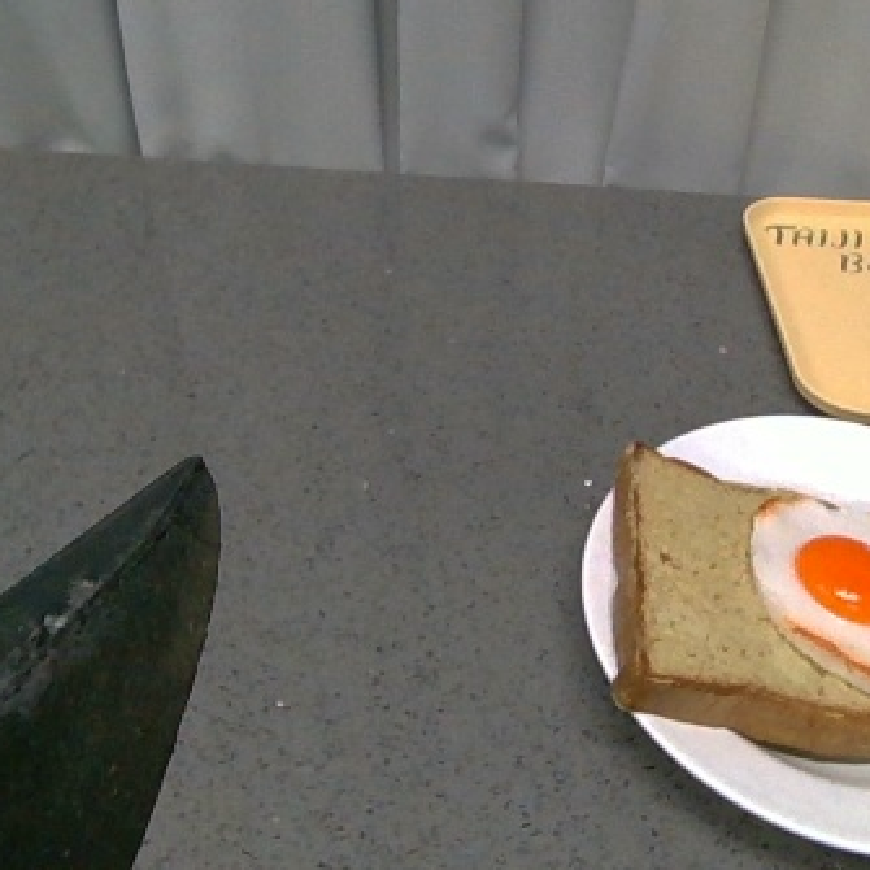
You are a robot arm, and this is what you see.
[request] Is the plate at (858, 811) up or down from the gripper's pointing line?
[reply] down
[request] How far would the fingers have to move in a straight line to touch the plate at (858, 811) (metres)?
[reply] about 0.285 m
